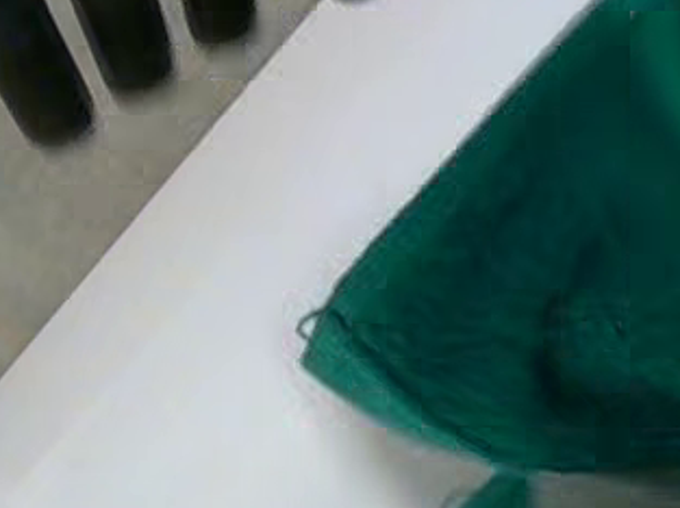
In the depth comparison of the surface at (x=389, y=163) and the surface at (x=413, y=500), the closer one is the surface at (x=413, y=500).
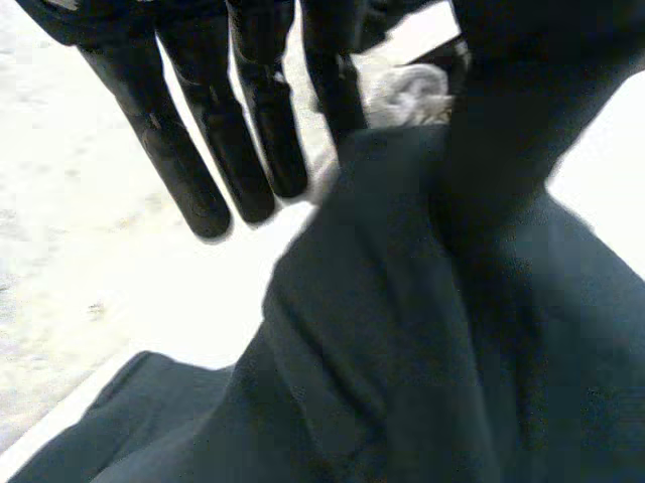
In the depth comparison of the surface at (x=21, y=41) and the surface at (x=177, y=352), the closer one is the surface at (x=177, y=352).
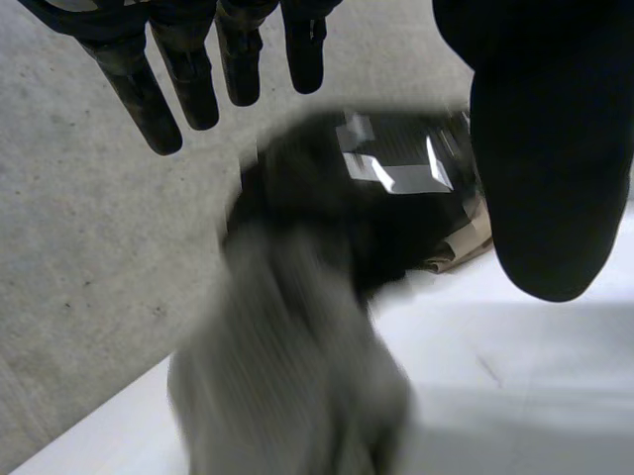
In the depth comparison of the surface at (x=414, y=98) and the surface at (x=99, y=433), the closer one is the surface at (x=99, y=433).
